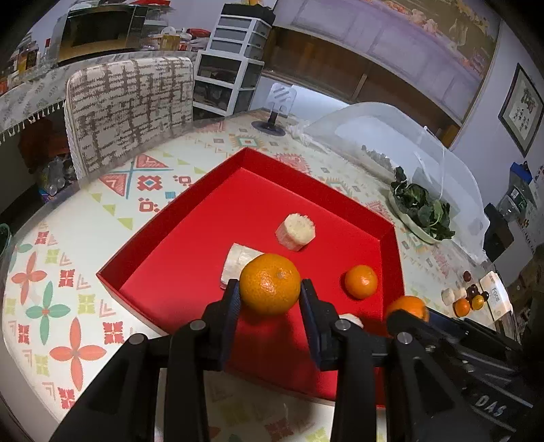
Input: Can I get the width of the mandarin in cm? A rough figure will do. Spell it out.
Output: three centimetres
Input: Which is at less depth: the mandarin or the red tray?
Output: the mandarin
